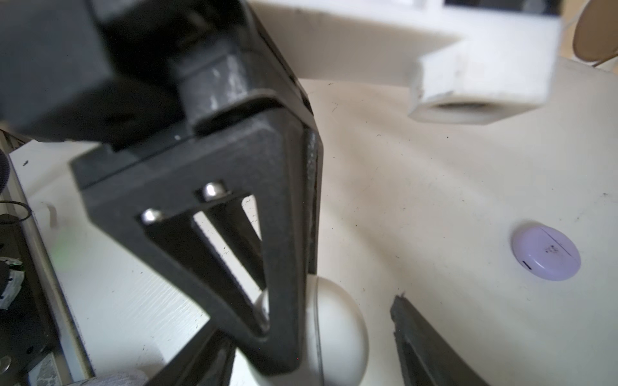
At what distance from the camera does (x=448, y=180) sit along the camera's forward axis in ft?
0.88

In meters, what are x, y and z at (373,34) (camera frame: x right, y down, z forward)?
(0.016, -0.040, 0.061)

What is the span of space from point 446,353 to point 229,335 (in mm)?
68

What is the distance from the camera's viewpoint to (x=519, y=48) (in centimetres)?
5.5

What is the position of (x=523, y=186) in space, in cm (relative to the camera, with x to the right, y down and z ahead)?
(24.6, 0.0, 25.8)

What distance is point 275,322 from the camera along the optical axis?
7.1cm

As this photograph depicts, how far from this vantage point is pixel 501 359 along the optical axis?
0.616 ft

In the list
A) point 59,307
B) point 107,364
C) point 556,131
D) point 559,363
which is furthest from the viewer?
point 556,131

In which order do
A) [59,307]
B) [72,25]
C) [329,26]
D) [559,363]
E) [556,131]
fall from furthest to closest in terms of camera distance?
[556,131], [59,307], [559,363], [329,26], [72,25]

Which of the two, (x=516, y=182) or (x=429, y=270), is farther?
(x=516, y=182)

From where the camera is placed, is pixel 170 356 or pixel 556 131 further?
pixel 556 131

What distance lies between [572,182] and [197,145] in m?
0.39

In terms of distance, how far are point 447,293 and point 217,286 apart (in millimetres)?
225

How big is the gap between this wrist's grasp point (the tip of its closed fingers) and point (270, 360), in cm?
2.5

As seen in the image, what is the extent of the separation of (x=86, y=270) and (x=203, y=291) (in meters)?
0.30

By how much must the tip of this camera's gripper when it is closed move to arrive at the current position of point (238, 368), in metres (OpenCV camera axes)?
(-0.071, 0.105, 0.104)

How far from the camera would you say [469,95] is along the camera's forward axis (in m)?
0.06

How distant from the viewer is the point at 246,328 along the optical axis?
0.239 feet

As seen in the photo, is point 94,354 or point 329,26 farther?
point 94,354

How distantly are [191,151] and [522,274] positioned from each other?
11.82 inches

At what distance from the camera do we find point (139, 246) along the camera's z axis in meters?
0.06

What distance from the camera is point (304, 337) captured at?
3.04 inches

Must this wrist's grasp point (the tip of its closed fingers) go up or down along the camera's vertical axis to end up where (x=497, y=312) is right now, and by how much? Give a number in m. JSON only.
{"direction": "down", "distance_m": 0.060}

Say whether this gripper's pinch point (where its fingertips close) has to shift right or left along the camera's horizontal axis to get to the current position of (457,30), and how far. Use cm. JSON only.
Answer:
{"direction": "right", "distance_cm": 3.7}

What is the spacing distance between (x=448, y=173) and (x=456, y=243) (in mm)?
85

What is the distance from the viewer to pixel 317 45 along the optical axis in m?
0.07

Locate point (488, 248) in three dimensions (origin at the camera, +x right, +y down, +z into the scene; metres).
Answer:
(0.181, 0.061, 0.229)
